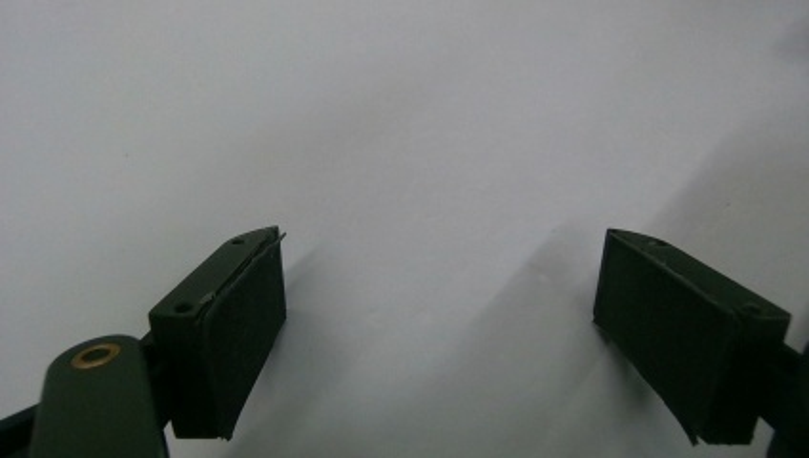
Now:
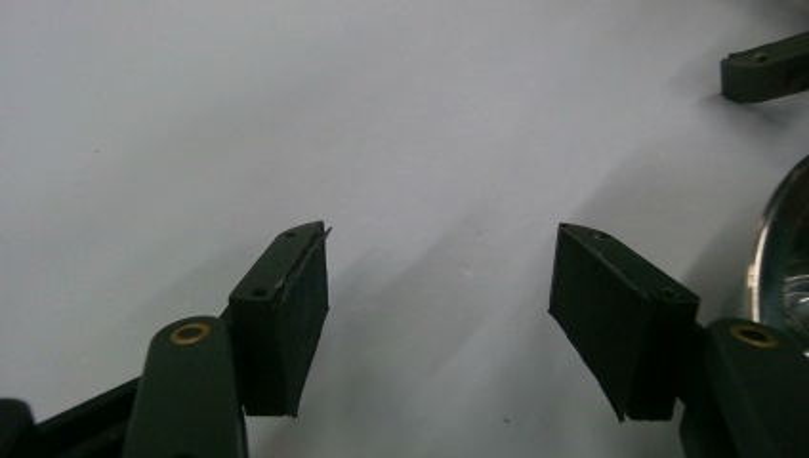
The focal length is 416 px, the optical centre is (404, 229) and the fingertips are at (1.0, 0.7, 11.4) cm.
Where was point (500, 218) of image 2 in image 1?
[577, 212]
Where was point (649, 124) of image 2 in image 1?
[753, 98]
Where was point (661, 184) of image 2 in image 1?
[777, 166]
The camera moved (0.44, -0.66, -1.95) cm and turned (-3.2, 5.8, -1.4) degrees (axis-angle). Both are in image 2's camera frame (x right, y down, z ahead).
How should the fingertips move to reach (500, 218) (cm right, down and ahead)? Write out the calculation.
Match in image 1: (577, 212)
Lens distortion: small
Without the rotation = (577, 212) rotated by (3.2, -5.8, 1.4) degrees = (531, 193)
Disparity in x = 531 − 500 = 31 px
Pixels from centre = 531 − 404 = 127 px
Depth = (focal length × move right − pixels from centre × move ahead) / disparity = (416 × 0.44 − 127 × (-1.95)) / 31 = (183.04 − (-247.65)) / 31 = 430.69 / 31 = 13.9 cm
Right of the camera = (x − centre x) × depth / focal length = (500 − 404) × 13.9 / 416 = 3.2 cm
Down from the camera = (y − centre y) × depth / focal length = (218 − 229) × 13.9 / 416 = -0.4 cm
From the fingertips = (right, down, depth) − fingertips = (3.2, -0.4, 13.9) − (1.0, 0.7, 11.4) = (2.2, -1.1, 2.5) cm
Would the fingertips close on that exact spot? no
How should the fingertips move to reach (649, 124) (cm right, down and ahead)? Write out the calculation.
Match in image 1: (753, 98)
Lens distortion: small
Without the rotation = (753, 98) rotated by (3.2, -5.8, 1.4) degrees = (695, 91)
Disparity in x = 695 − 649 = 46 px
Pixels from centre = 695 − 404 = 291 px
Depth = (focal length × move right − pixels from centre × move ahead) / disparity = (416 × 0.44 − 291 × (-1.95)) / 46 = (183.04 − (-567.45)) / 46 = 750.49 / 46 = 16.3 cm
Right of the camera = (x − centre x) × depth / focal length = (649 − 404) × 16.3 / 416 = 9.6 cm
Down from the camera = (y − centre y) × depth / focal length = (124 − 229) × 16.3 / 416 = -4.1 cm
From the fingertips = (right, down, depth) − fingertips = (9.6, -4.1, 16.3) − (1.0, 0.7, 11.4) = (8.6, -4.8, 4.9) cm
Would the fingertips close on that exact spot? no
